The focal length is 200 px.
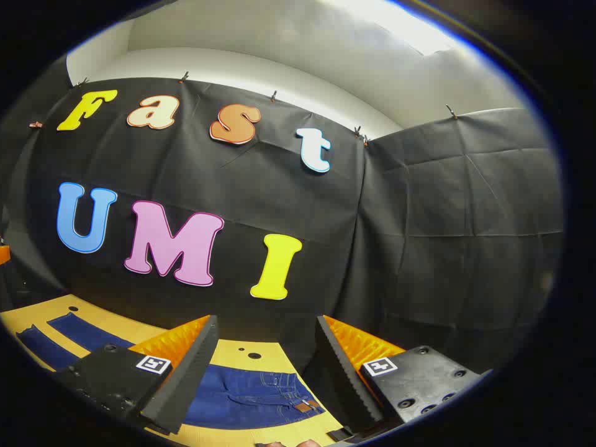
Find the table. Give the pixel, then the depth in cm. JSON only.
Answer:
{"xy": [241, 354], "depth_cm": 59.3}

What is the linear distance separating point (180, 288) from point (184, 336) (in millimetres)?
685

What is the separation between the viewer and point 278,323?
769mm

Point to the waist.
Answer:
[252, 394]

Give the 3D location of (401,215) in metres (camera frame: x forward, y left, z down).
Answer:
(0.784, -0.453, -0.040)

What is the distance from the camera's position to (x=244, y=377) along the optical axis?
43.6 centimetres

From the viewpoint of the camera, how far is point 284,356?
63.6 cm

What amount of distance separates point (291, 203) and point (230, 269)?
1.272ft

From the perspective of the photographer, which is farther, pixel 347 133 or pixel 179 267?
pixel 347 133

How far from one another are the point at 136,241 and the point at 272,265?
54.0 cm

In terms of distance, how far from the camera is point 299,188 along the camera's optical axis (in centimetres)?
84.5

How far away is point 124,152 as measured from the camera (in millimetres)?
528

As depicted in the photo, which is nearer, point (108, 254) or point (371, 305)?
point (108, 254)

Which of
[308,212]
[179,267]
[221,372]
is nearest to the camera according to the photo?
[221,372]

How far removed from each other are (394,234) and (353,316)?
442 mm

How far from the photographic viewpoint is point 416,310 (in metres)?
0.582

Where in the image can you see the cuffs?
[36, 335]

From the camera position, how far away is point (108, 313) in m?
0.469

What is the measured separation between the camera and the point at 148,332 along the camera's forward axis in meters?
0.501

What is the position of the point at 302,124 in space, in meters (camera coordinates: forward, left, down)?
(0.916, -0.044, -0.579)
